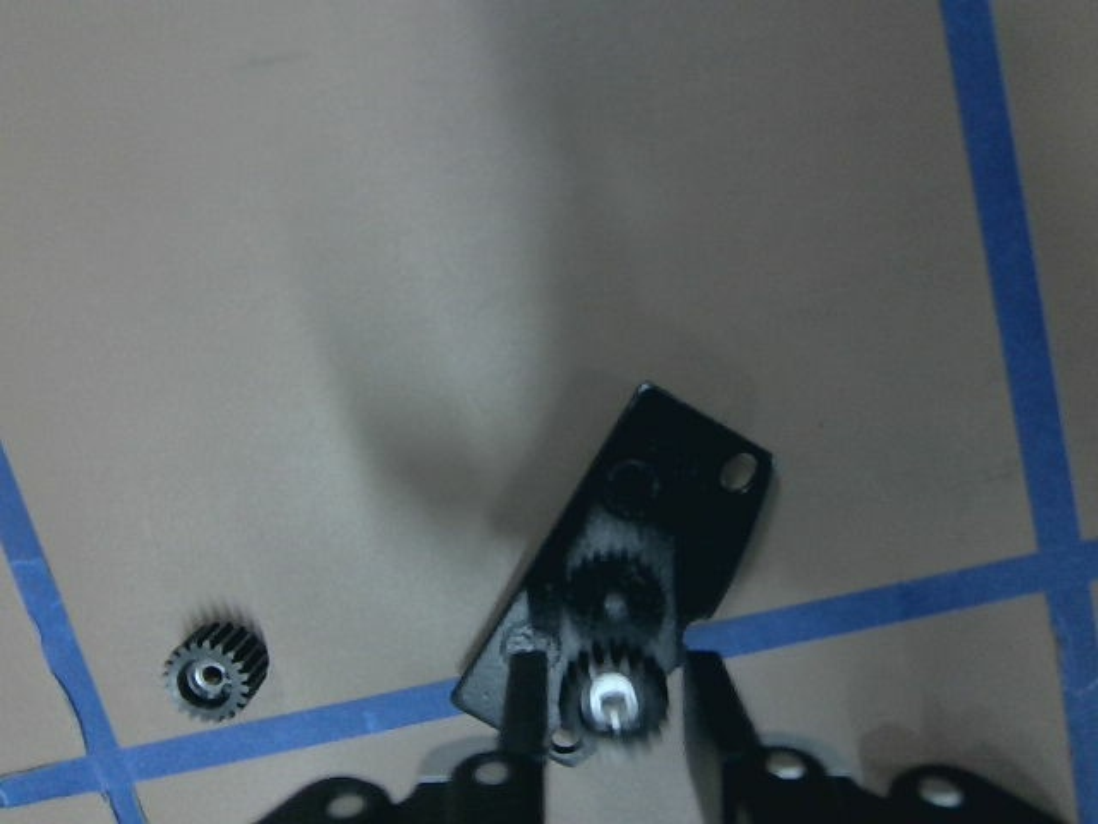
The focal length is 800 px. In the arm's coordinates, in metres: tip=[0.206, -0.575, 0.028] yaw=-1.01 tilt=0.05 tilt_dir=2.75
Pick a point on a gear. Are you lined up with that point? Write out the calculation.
Gear: at (215, 670)
Where the gripper would land: (615, 700)
Error right in the picture ≈ -0.094 m
Error up in the picture ≈ -0.006 m (measured parallel to the ground, though from here the point appears above the landing spot)
Picture right, in the arm's axes = (cos(yaw), sin(yaw)) = (cos(-1.01), sin(-1.01)) = (0.532, -0.847)
Picture up, in the arm's axes = (-sin(yaw), cos(yaw)) = (0.847, 0.532)
Move = error right × picture right + error up × picture up = -0.094 × (0.532, -0.847) + (-0.006) × (0.847, 0.532) = (-0.055, 0.076) m
Goal = tip + move = (0.206, -0.575) + (-0.055, 0.076) = (0.151, -0.499) m
Length of the move = √((-0.055)² + 0.076²) = 0.094 m
Lined up (within 0.02 m)? 0.094 ≥ 0.02, so no
